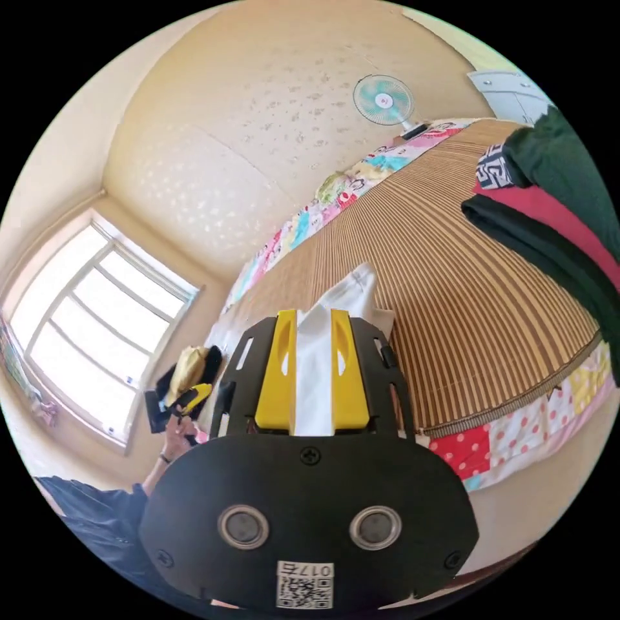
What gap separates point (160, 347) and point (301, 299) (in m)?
1.97

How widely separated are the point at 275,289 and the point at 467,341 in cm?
80.7

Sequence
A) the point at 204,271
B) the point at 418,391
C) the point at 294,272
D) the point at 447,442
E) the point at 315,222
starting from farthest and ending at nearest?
the point at 204,271, the point at 315,222, the point at 294,272, the point at 418,391, the point at 447,442

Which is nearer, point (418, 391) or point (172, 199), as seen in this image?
point (418, 391)

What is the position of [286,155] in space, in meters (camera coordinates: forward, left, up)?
(1.270, 0.199, 1.498)

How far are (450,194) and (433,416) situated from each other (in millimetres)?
556

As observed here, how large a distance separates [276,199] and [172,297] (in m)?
1.92

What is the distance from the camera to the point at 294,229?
1397 mm

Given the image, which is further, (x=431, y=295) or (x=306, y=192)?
(x=306, y=192)

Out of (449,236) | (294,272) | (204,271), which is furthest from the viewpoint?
(204,271)

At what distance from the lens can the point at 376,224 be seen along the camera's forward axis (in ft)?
1.76

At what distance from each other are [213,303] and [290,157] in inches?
76.97

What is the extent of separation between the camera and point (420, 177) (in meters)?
0.49

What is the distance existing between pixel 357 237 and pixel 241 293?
1180 mm

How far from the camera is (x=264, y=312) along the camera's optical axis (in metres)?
0.81

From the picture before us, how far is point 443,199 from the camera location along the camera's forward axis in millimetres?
353

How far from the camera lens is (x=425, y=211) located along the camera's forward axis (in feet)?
1.27

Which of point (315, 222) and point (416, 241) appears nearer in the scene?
point (416, 241)

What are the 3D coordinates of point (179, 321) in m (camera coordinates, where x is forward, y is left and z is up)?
(1.816, 1.523, -0.059)

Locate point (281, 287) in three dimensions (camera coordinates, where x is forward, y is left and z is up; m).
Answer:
(0.831, 0.125, 0.137)

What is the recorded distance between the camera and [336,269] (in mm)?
562

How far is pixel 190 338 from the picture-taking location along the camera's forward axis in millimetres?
1839

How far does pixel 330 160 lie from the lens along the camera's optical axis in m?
1.29
